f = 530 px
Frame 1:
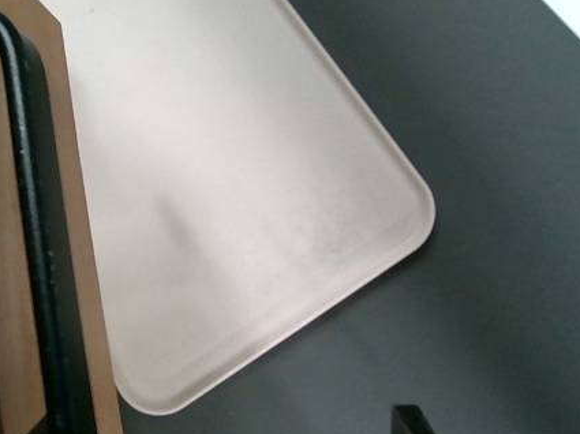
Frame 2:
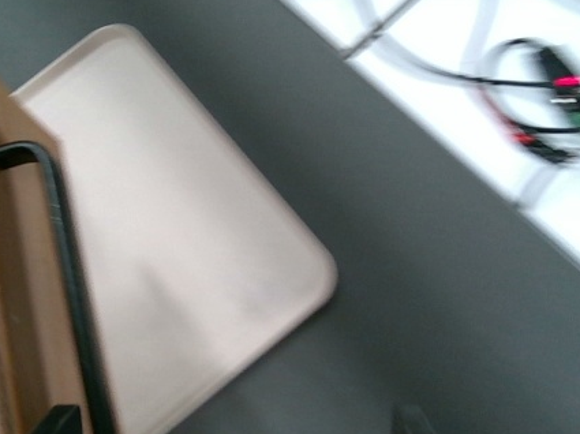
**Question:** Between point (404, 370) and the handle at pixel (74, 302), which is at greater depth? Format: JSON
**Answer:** {"value": "point (404, 370)"}

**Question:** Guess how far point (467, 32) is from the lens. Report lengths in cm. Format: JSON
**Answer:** {"value_cm": 55.4}

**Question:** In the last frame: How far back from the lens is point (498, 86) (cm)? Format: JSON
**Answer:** {"value_cm": 53.5}

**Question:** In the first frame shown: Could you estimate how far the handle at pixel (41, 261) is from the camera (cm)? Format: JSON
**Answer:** {"value_cm": 12.4}

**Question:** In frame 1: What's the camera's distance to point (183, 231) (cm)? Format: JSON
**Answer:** {"value_cm": 39.8}

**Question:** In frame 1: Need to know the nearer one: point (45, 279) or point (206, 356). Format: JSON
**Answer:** {"value": "point (45, 279)"}

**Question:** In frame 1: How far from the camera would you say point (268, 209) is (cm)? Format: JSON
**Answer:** {"value_cm": 39.6}

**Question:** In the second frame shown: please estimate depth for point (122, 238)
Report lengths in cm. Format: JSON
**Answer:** {"value_cm": 50.9}

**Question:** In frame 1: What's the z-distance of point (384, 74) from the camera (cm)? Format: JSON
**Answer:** {"value_cm": 40.5}

